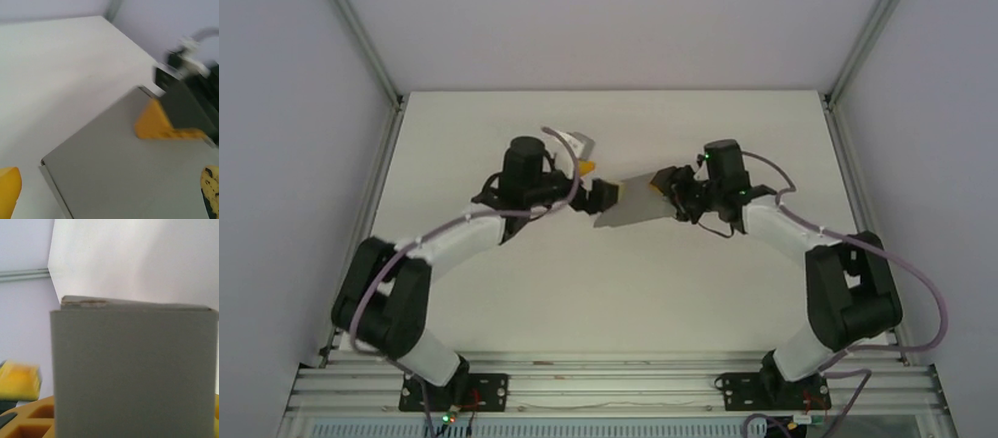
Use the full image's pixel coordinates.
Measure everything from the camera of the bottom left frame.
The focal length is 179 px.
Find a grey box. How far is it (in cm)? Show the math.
Position in the image: (134, 370)
Edges: (53, 366), (215, 366)
Apparent span = 215 − 53 = 162 px
True span ≈ 4.5 cm
Depth = focal length × true span ÷ apparent span = 179 × 4.5 ÷ 162 = 5.0 cm
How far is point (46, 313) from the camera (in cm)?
71.6
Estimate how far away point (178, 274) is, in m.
0.20
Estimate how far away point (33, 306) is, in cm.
69.2
